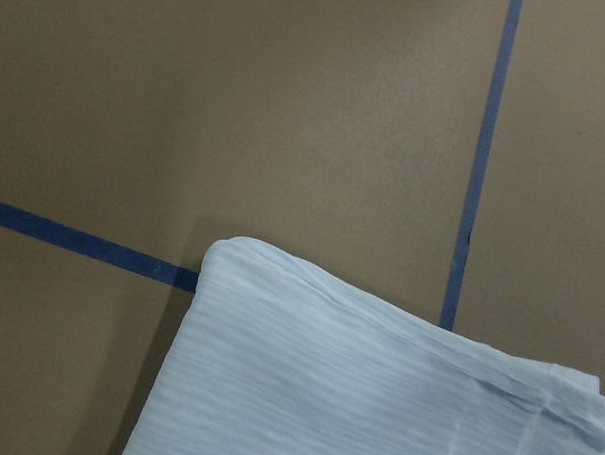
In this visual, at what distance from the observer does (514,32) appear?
1.179 ft

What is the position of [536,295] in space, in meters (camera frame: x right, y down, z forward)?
(0.147, 0.043, 0.329)

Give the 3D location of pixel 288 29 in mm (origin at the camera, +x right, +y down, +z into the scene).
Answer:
(-8, -111, 298)

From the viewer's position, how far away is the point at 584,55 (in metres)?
0.38

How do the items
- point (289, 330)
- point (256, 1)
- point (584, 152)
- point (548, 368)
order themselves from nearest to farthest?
point (289, 330)
point (256, 1)
point (548, 368)
point (584, 152)

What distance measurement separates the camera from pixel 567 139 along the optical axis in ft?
1.19

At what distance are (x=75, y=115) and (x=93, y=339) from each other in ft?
0.35

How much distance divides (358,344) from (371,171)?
0.319 feet

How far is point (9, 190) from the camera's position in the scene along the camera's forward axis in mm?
232

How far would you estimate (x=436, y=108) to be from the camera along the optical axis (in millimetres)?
326

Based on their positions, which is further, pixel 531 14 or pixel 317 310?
pixel 531 14

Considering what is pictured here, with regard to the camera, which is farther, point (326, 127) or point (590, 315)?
point (590, 315)

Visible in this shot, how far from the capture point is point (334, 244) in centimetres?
28.5

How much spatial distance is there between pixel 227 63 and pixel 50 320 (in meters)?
0.16

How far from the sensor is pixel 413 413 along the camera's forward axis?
286mm

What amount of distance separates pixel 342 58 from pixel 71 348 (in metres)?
0.21

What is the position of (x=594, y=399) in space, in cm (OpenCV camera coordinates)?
(18.0, 10.6, 32.2)

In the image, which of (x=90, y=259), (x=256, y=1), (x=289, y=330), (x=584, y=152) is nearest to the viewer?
(x=90, y=259)

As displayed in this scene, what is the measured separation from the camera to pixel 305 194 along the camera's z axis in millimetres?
284

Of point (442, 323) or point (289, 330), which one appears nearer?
point (289, 330)

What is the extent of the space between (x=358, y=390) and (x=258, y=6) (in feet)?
0.71

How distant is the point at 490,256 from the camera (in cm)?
32.1

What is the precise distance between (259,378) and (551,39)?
1.000 ft
